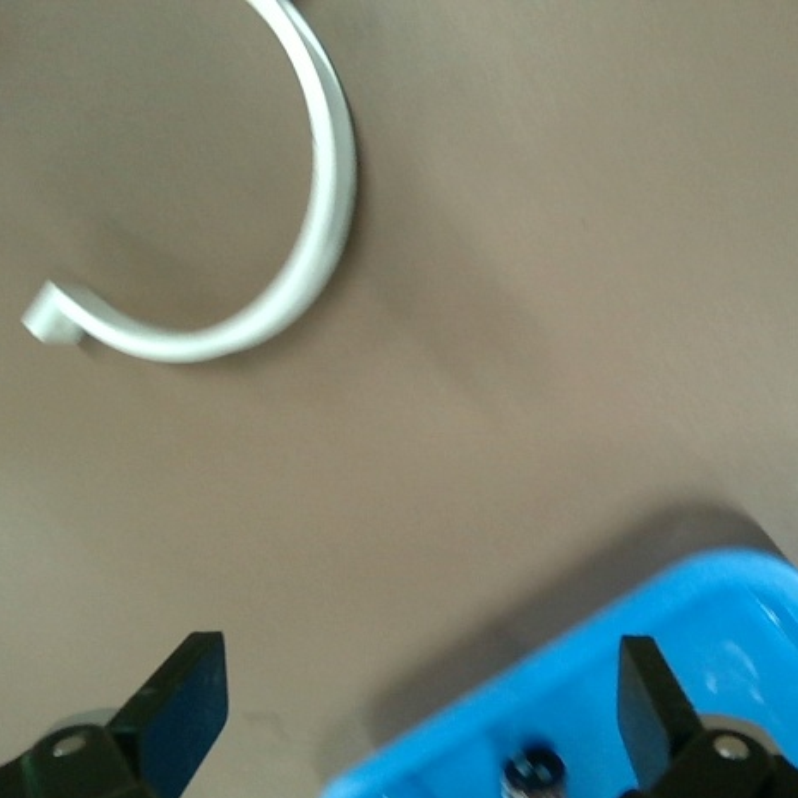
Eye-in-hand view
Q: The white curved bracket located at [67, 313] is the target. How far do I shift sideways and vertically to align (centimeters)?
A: Just 16.5 cm to the left and 9.8 cm up.
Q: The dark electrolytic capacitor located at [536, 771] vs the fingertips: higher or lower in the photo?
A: The dark electrolytic capacitor located at [536, 771] is lower in the photo.
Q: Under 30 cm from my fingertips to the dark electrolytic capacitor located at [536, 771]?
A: Yes
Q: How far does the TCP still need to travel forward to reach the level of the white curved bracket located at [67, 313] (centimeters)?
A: The white curved bracket located at [67, 313]: 13.7 cm.
